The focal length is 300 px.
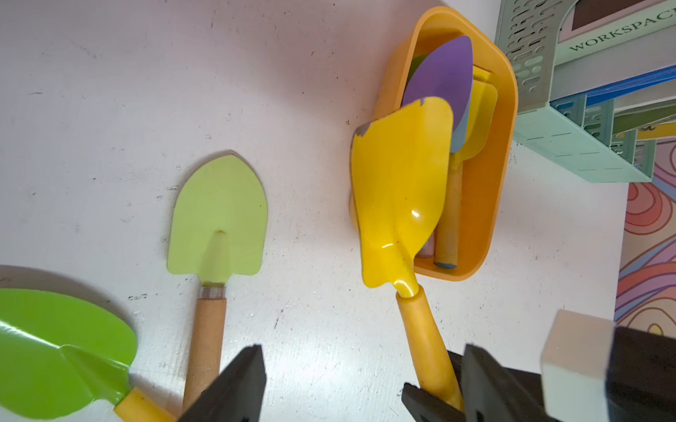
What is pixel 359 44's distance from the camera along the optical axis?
1.022 feet

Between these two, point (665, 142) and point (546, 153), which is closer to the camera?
point (546, 153)

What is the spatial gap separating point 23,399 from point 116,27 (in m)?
0.24

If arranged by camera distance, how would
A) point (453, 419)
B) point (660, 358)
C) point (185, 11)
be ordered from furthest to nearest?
point (185, 11) > point (453, 419) > point (660, 358)

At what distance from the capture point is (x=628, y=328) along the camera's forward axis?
0.11 metres

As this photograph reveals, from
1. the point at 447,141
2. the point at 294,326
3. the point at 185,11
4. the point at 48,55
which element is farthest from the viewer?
the point at 294,326

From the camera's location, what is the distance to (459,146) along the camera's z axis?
12.83 inches

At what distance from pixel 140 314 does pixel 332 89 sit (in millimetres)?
246

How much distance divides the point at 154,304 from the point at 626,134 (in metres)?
0.65

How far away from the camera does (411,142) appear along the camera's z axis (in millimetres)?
149

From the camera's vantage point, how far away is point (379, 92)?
321 mm

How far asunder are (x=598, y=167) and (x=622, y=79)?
0.689ft

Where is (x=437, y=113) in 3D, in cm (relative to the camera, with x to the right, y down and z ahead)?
(5.1, -4.6, 14.5)

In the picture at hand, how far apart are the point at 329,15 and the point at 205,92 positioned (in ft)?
0.47

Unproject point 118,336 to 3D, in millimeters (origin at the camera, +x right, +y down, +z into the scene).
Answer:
(-159, 85, 238)

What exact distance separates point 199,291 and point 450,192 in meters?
0.27

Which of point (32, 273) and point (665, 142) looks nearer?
point (32, 273)

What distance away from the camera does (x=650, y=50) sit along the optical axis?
27.1 centimetres

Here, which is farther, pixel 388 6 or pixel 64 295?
pixel 388 6

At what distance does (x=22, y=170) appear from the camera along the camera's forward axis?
21.5 centimetres

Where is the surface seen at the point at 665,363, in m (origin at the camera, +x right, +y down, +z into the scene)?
(0.115, 0.050, 0.098)

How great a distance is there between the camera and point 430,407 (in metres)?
0.19

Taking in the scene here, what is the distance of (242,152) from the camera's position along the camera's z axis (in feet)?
0.89
